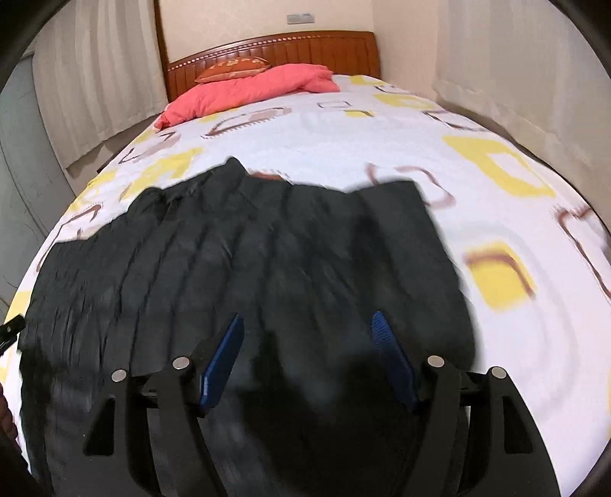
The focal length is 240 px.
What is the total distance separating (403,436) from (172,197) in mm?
353

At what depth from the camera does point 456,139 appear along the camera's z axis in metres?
0.407

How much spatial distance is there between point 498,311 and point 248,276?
0.737ft

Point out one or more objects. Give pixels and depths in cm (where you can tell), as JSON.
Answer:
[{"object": "pink quilt", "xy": [248, 92], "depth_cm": 80.6}, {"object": "orange pillow", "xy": [233, 65], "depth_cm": 81.0}, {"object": "wooden headboard", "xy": [306, 50]}]

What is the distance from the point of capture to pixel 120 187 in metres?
0.424

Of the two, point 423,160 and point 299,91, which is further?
point 299,91

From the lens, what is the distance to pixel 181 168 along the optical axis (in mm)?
413

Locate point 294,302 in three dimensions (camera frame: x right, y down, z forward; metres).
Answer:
(-0.009, 0.032, 0.158)

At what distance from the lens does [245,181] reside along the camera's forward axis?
27.4 cm

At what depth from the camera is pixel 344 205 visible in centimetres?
21.7

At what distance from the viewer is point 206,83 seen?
83.2cm

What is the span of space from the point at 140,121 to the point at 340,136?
154.8cm

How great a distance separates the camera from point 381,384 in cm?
11.2

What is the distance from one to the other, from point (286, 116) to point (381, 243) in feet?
1.825

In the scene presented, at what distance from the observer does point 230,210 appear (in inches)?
9.32

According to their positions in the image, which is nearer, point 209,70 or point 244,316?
point 244,316

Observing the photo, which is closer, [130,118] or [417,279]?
[417,279]

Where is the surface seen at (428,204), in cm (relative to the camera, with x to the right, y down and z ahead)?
(15.2, -6.5, 26.5)
